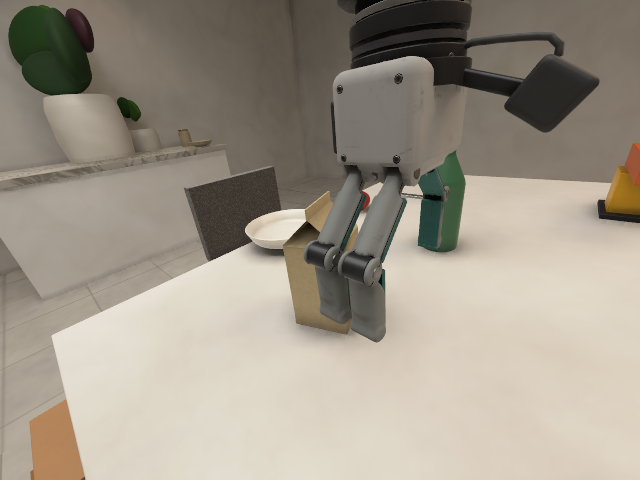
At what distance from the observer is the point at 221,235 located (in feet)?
4.062

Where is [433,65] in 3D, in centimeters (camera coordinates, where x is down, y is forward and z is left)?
(-8.3, 12.5, -5.4)

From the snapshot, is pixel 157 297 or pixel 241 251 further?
pixel 241 251

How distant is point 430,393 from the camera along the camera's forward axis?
27.7 cm

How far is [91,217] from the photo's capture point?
2.010 metres

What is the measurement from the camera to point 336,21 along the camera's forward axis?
11.737ft

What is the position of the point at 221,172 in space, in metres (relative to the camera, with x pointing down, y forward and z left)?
(-0.695, 2.705, 1.014)

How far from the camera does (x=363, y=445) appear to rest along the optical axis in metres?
0.240

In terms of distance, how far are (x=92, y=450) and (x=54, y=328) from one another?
1.984 meters

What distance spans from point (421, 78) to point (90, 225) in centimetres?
262.0

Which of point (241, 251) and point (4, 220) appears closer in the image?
point (241, 251)

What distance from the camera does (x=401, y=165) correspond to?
136 mm

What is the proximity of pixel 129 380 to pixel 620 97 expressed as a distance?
366.9cm

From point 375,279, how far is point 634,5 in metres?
3.568

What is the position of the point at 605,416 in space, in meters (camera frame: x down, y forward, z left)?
(0.162, 0.242, -0.262)

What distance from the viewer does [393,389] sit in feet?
0.935

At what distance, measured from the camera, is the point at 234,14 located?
133.60 inches

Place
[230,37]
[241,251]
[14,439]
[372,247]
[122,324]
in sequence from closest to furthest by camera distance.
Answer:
[372,247]
[122,324]
[241,251]
[14,439]
[230,37]

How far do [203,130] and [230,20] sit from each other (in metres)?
1.441

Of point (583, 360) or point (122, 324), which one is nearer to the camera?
point (583, 360)

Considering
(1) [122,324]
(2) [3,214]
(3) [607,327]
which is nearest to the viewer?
(3) [607,327]

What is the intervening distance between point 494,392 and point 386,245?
0.251 m

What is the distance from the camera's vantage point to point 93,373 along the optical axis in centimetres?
34.5
